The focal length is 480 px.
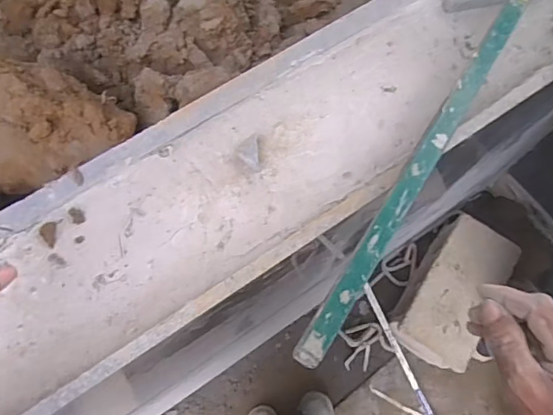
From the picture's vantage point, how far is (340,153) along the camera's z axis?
1.943 ft

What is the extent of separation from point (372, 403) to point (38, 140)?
1.146m

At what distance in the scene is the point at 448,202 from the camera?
142.3 centimetres

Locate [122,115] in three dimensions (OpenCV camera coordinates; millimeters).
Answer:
(-195, -118, 592)

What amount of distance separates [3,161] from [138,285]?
0.712ft

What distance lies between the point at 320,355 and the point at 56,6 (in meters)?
0.703

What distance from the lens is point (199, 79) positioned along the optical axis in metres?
0.590

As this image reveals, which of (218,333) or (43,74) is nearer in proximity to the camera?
(43,74)

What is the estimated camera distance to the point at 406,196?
478 millimetres

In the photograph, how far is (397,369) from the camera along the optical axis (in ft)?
4.420

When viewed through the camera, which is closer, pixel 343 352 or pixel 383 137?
pixel 383 137

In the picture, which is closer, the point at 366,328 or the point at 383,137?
the point at 383,137

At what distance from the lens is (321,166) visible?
0.589 m

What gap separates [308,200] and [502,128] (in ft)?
3.259

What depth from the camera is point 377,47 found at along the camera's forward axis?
638 mm

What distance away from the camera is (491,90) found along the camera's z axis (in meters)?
0.623

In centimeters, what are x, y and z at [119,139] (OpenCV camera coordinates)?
(-19.3, -8.4, 57.6)

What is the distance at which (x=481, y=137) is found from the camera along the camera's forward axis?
54.35 inches

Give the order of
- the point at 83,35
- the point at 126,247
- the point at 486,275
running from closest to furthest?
1. the point at 126,247
2. the point at 83,35
3. the point at 486,275

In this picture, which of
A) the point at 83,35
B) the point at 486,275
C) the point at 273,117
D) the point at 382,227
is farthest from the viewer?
the point at 486,275

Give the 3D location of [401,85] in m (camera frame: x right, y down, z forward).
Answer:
(0.161, -0.159, 0.617)

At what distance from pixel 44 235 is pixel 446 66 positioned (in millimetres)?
545

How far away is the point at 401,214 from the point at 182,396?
1.105m
